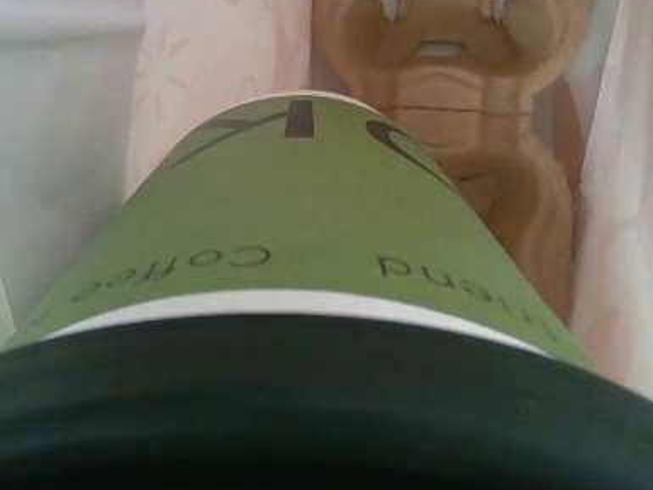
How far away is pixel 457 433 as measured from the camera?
55 mm

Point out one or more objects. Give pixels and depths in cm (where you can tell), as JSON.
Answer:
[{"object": "takeout coffee", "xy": [289, 250]}, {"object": "black lid", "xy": [239, 470], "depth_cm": 5.5}]

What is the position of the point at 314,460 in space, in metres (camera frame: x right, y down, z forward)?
(-0.001, 0.017, 0.054)

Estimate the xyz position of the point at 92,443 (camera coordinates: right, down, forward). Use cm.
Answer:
(-1.9, 1.6, 5.3)

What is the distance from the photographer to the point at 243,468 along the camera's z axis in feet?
0.179

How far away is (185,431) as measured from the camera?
2.10 inches

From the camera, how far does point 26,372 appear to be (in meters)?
0.056

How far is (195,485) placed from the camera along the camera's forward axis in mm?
55

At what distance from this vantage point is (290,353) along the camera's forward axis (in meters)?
0.058

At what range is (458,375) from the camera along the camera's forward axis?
5.8 centimetres

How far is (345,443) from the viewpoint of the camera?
0.054 metres

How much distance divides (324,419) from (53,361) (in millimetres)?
24
